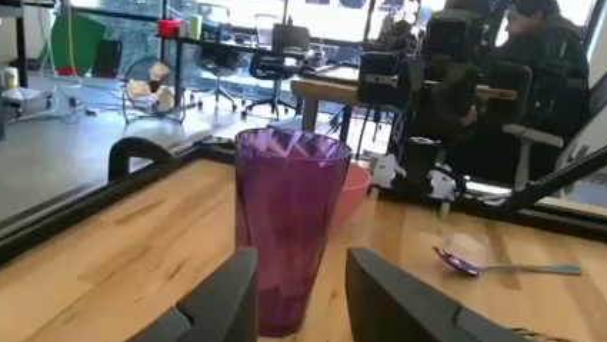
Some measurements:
The depth gap between the point at (x=89, y=335) and the farther point at (x=452, y=226) is 33.7 cm.
The depth gap between the point at (x=423, y=142) and the farther point at (x=10, y=143) is 272.8 cm.
The depth gap between the point at (x=192, y=339) and the farther point at (x=164, y=2) is 472.1 cm.
The distance between the lens and the point at (x=347, y=29) is 459.8 cm.
The distance from the point at (x=10, y=143) to the point at (x=347, y=29) is 317.4 cm.
